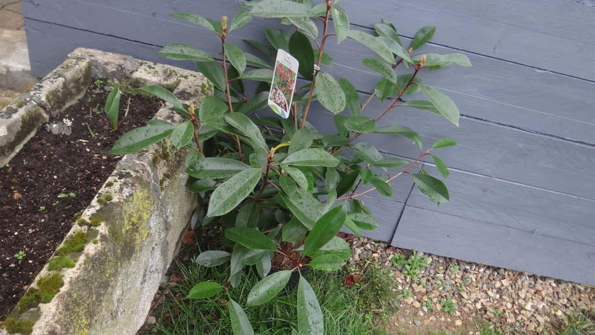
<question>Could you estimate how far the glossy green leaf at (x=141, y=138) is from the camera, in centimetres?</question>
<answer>around 80.7 centimetres</answer>
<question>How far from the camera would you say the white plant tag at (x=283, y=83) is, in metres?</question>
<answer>around 0.896 metres</answer>
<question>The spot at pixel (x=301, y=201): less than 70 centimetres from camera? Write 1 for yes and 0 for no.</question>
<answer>0</answer>
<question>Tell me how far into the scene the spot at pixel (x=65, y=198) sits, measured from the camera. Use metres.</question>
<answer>around 0.850 metres</answer>
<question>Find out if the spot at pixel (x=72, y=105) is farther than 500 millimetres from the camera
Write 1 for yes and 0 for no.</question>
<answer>1</answer>
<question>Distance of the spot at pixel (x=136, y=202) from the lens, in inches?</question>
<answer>around 32.4 inches</answer>
